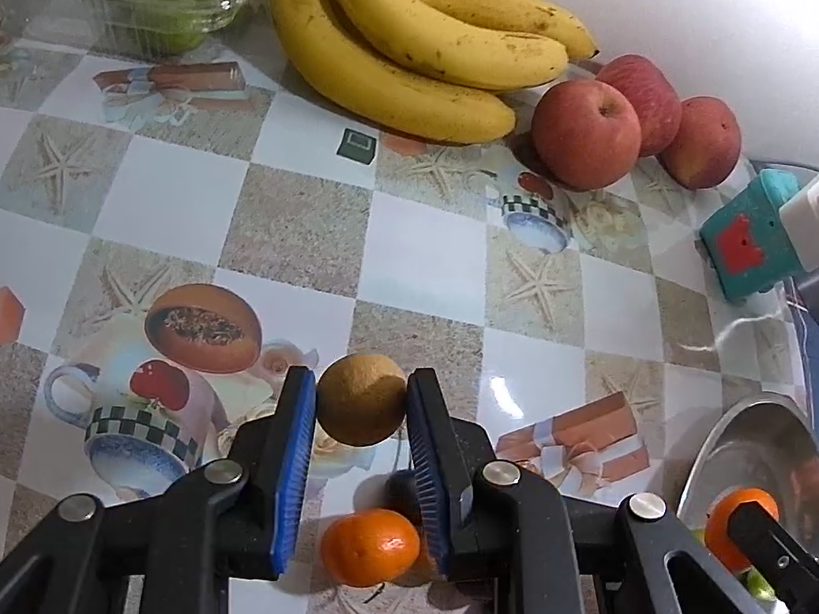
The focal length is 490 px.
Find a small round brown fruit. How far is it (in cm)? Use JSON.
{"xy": [362, 389], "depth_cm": 11.9}
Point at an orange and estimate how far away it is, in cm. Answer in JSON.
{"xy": [370, 546], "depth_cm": 15.3}
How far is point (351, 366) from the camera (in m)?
0.12
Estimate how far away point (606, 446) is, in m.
0.23
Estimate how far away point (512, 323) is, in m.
0.24
